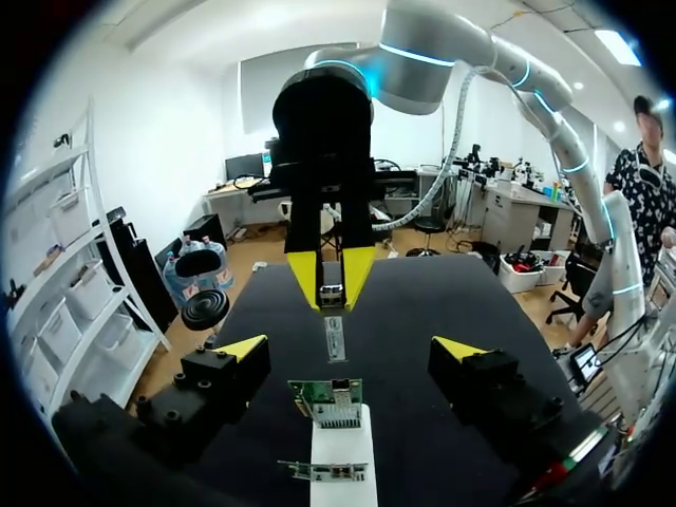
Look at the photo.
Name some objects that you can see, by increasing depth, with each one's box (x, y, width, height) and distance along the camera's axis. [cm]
1. green circuit board: [288, 379, 74, 50], 18.3 cm
2. black office chair: [175, 249, 55, 99], 101.8 cm
3. white storage bin: [499, 255, 43, 39], 142.5 cm
4. large water bottle: [163, 251, 36, 57], 148.5 cm
5. large water bottle: [203, 237, 31, 53], 176.1 cm
6. black round stool: [406, 217, 40, 40], 184.6 cm
7. black computer monitor: [225, 153, 39, 28], 268.8 cm
8. white desk: [203, 180, 80, 56], 296.6 cm

